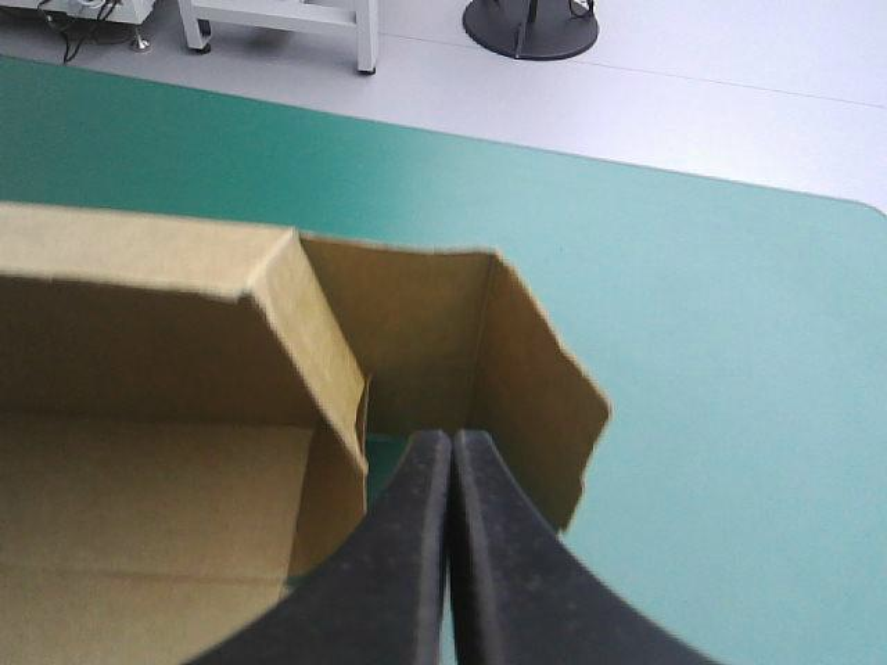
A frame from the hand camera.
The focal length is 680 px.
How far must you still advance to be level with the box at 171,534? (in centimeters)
23.4 cm
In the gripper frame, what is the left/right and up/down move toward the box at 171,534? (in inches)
6.5 in to the left; 8.0 in down
